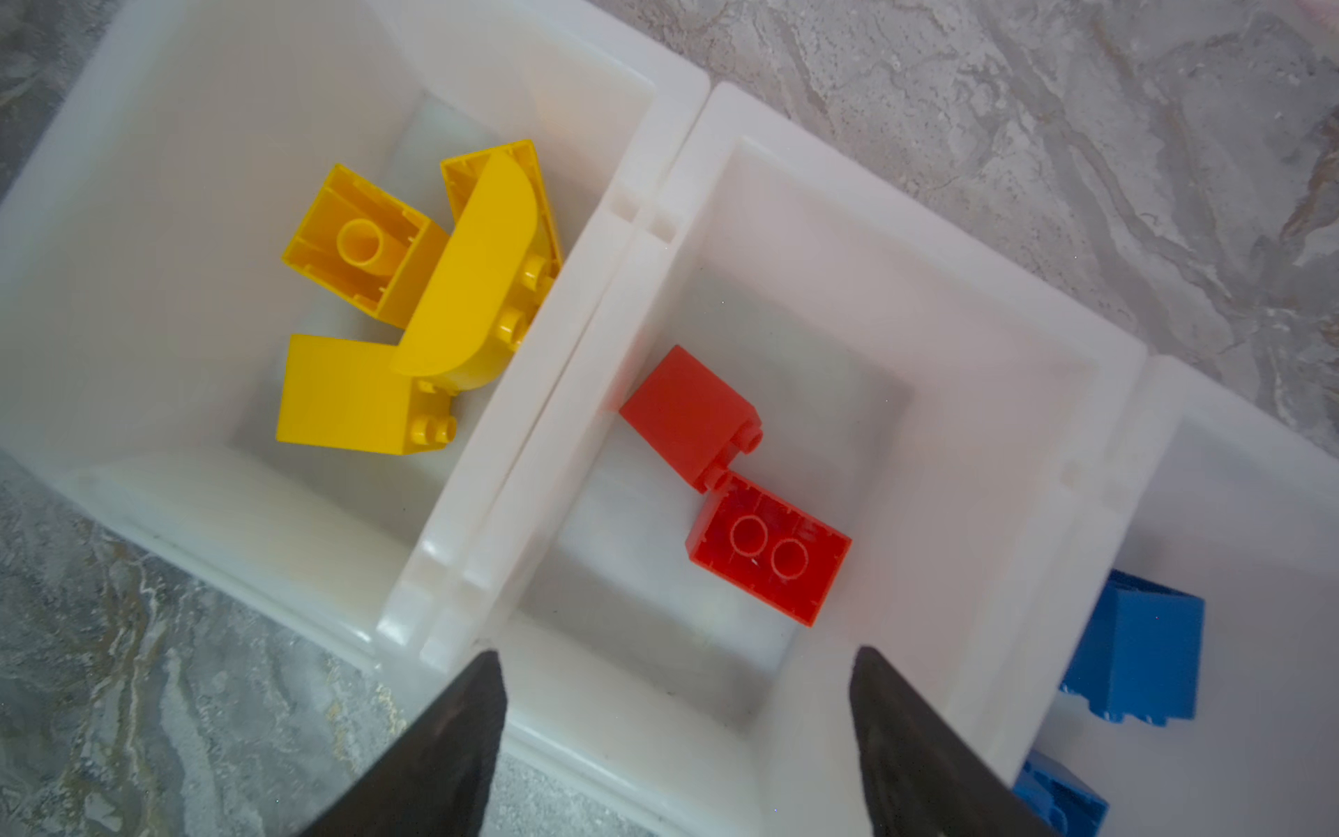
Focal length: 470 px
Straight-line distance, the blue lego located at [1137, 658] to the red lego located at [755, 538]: 5.1 inches.
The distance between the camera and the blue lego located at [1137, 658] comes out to 6.1 inches.
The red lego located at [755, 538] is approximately 1.2 inches in width.
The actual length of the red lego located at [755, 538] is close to 2.0 inches.
